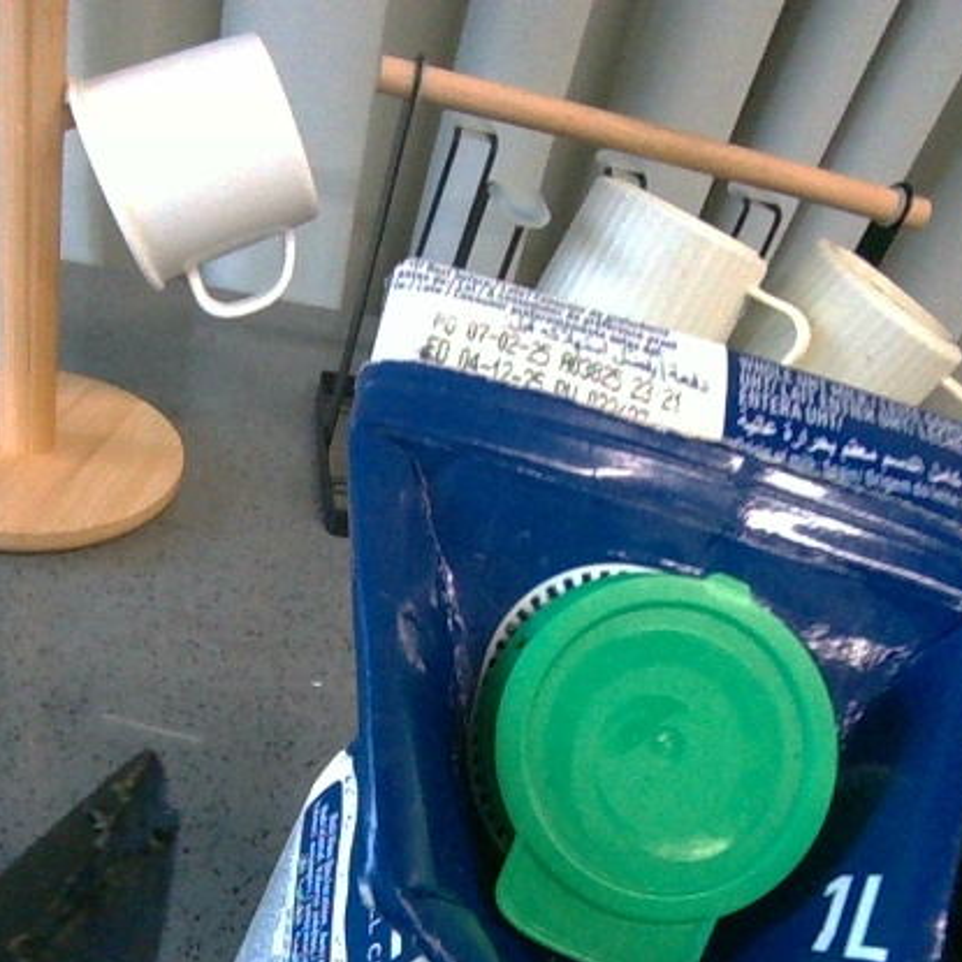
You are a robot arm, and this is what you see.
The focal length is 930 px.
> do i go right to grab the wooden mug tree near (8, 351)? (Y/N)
N
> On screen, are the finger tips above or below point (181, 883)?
above
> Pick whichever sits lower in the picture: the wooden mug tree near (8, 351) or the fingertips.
the fingertips
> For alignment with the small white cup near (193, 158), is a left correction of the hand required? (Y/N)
Y
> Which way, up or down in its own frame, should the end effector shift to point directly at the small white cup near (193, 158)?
up
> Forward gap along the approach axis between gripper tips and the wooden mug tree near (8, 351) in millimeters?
270 mm
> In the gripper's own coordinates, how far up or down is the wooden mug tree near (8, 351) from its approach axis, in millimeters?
34 mm down
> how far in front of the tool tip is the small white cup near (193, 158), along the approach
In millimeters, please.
256 mm
